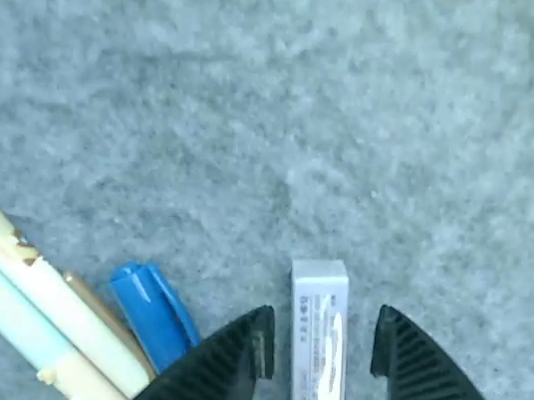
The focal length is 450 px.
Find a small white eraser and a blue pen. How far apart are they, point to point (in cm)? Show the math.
Small white eraser: pixel (319, 377), depth ≈ 13.1 cm
Blue pen: pixel (156, 317), depth ≈ 13.4 cm
Gap across the image ≈ 5.1 cm
Depth gap = 13.4 - 13.1 = 0.3 cm
Distance = √(gap across the image² + depth gap²) = √(5.1² + 0.3²) = 5.1 cm
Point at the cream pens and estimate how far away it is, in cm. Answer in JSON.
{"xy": [47, 311], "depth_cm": 13.4}
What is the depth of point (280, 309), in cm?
14.1
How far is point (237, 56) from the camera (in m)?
0.122
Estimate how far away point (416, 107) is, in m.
0.126
